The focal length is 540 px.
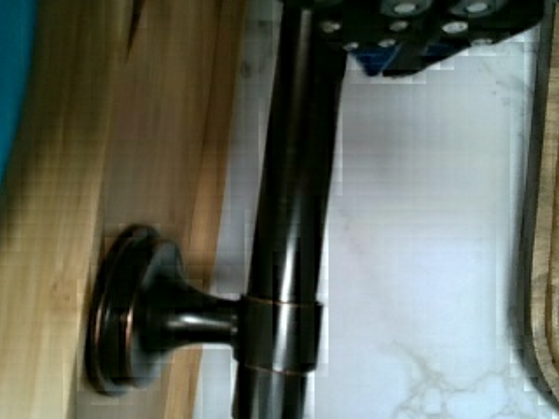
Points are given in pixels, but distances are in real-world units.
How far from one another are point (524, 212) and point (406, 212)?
0.157 ft

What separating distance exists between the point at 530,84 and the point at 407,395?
0.454ft

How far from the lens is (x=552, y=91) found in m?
0.216

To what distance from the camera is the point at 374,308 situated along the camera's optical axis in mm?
227

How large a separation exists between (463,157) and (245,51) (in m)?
0.105

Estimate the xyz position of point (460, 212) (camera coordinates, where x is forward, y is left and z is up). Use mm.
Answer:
(226, -75, -1)

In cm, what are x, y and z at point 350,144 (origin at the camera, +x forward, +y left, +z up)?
(23.3, -3.1, 2.8)

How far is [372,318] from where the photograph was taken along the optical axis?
22.6 centimetres

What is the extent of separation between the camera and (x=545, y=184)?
21.6 centimetres

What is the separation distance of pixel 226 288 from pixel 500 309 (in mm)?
114

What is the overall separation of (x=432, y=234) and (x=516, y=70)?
0.077 meters

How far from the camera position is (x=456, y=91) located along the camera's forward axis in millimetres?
229

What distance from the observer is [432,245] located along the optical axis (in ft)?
0.743

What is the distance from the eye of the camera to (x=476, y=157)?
227mm

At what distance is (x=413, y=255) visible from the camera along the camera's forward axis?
22.7 centimetres

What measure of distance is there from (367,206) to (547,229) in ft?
0.231

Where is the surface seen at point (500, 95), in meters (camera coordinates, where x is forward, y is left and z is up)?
(0.227, -0.093, 0.048)

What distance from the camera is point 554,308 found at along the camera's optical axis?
21.4 cm
